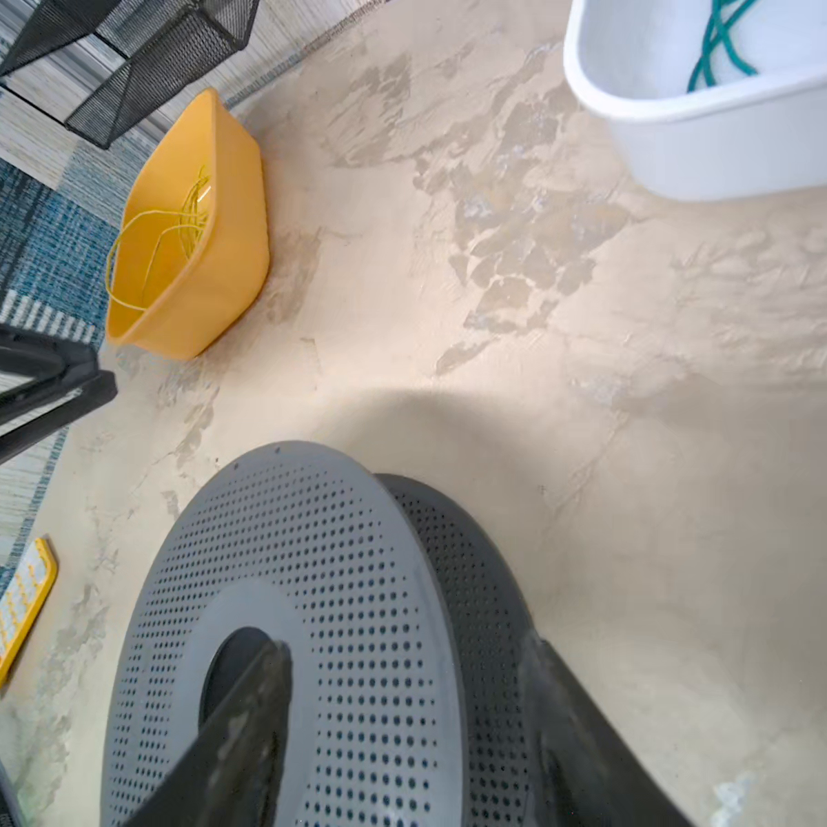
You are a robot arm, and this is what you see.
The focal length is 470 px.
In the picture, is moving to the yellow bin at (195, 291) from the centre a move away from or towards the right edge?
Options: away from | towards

away from

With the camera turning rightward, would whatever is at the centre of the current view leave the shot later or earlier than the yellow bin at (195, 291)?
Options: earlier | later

later

